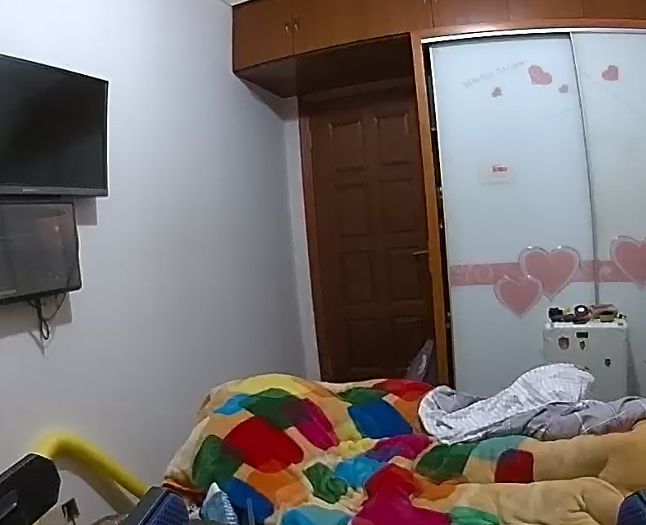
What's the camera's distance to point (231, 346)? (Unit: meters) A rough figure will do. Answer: Somewhere near 2.47m.
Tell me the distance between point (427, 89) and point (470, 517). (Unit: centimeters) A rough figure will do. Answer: It's about 199cm.
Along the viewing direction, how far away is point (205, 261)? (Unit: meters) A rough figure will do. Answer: 2.33m from the camera.
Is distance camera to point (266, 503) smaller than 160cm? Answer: yes
